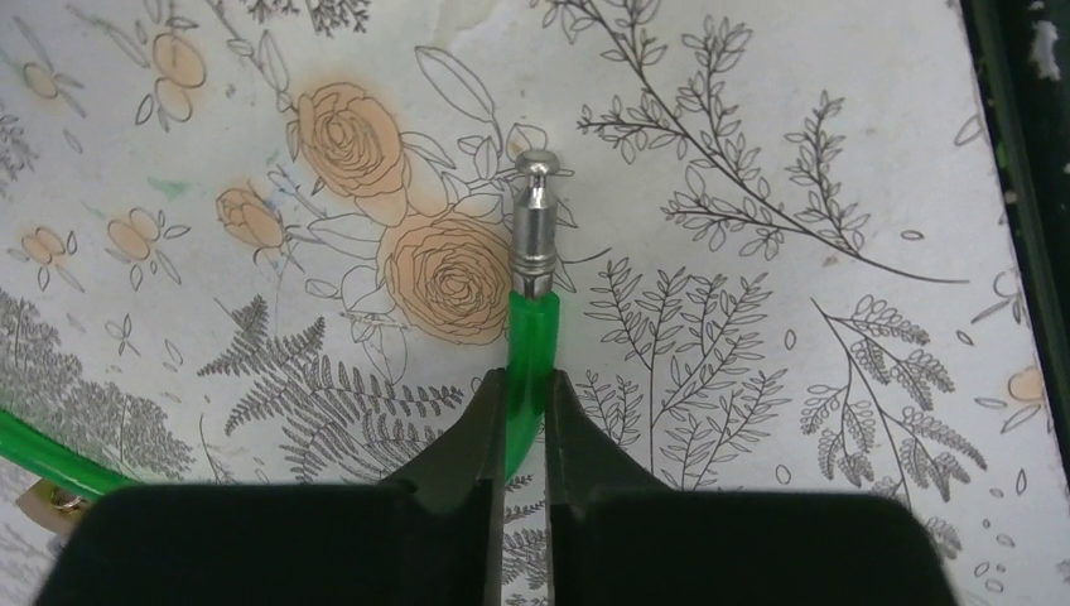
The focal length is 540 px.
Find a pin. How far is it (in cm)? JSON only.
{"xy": [533, 251], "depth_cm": 12.7}
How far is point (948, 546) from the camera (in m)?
0.155
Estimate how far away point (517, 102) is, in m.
0.113
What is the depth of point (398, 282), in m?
0.144
